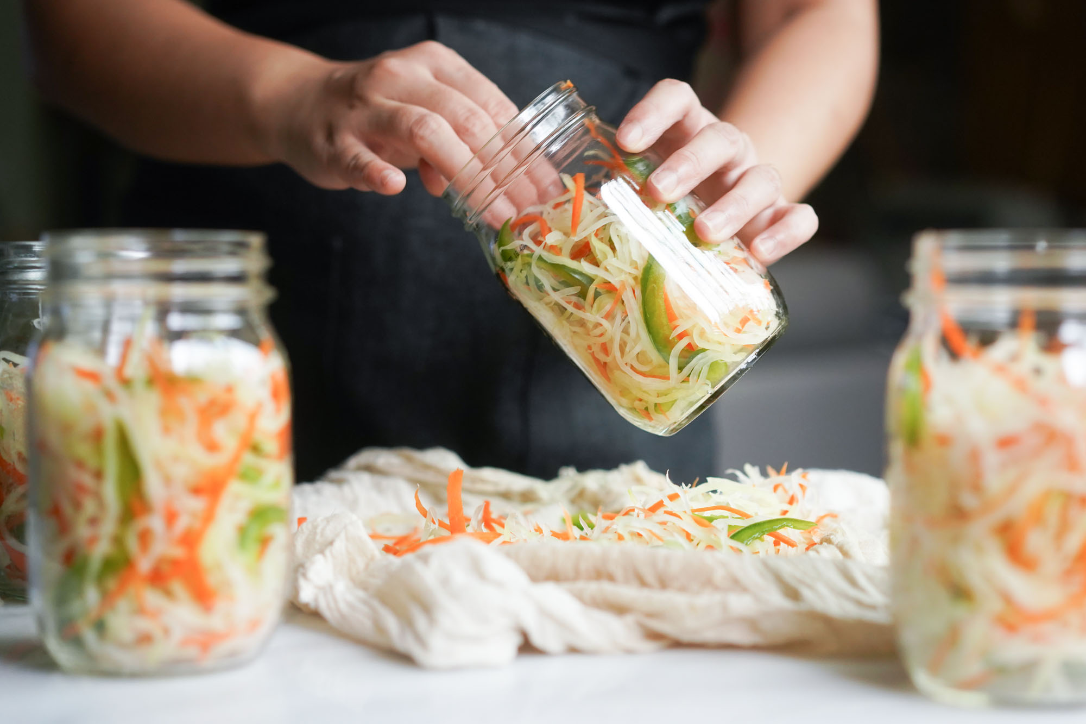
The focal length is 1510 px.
The glass mason jar located at (159,451) is roughly 3.9 inches across.
Measured end to end, the glass mason jar located at (159,451) is approximately 6.7 inches.
Measured in 3D, the distance from the white cloth napkin located at (575,575) to the glass mason jar located at (159,451) is 7.5 inches.
